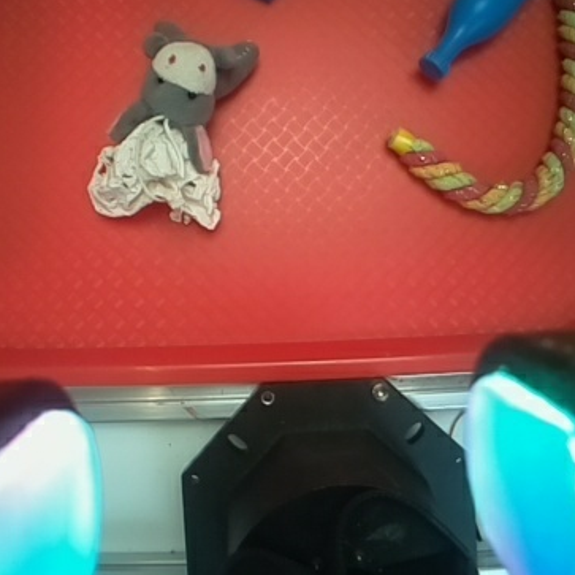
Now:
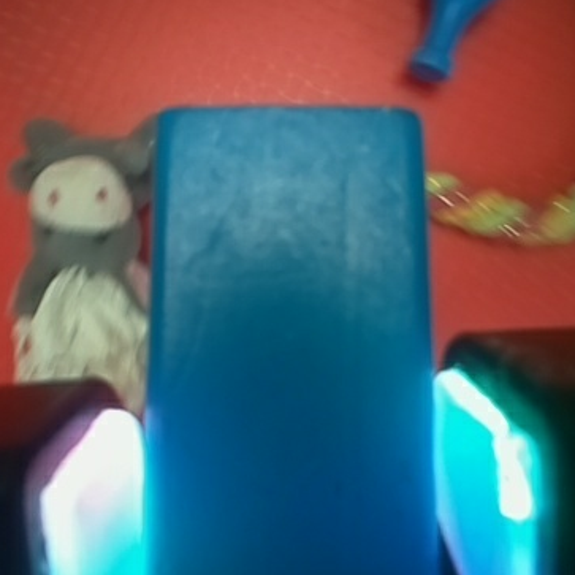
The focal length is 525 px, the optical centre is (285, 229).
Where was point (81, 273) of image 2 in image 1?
[164, 122]
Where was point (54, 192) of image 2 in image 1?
[173, 56]
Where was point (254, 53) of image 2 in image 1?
[321, 28]
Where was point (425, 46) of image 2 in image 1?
[434, 51]
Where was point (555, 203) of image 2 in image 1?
[498, 186]
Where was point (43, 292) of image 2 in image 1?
[133, 129]
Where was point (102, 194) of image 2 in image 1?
[202, 67]
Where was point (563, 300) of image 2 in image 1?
[487, 261]
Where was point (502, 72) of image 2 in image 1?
[486, 92]
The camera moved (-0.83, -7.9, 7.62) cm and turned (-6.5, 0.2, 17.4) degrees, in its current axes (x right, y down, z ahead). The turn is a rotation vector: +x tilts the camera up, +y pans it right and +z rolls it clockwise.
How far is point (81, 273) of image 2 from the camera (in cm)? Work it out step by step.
Match in image 1: (164, 122)
Lens distortion: small
Without the rotation = (164, 122) rotated by (6.5, -0.2, -17.4) degrees = (123, 102)
Parallax in y = 102 - 273 = -171 px
Pixels from centre = 102 - 229 = -127 px
Depth = (focal length × move down - pixels from centre × move ahead) / parallax = (525 × (-7.9) - (-127) × 7.62) / (-171) = (-4147.5 - (-967.74)) / (-171) = -3179.76 / (-171) = 18.6 cm
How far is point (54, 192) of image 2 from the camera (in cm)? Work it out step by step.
Match in image 1: (173, 56)
Lens distortion: small
Without the rotation = (173, 56) rotated by (6.5, -0.2, -17.4) degrees = (109, 32)
Parallax in y = 32 - 192 = -160 px
Pixels from centre = 32 - 229 = -197 px
Depth = (focal length × move down - pixels from centre × move ahead) / parallax = (525 × (-7.9) - (-197) × 7.62) / (-160) = (-4147.5 - (-1501.14)) / (-160) = -2646.36 / (-160) = 16.5 cm
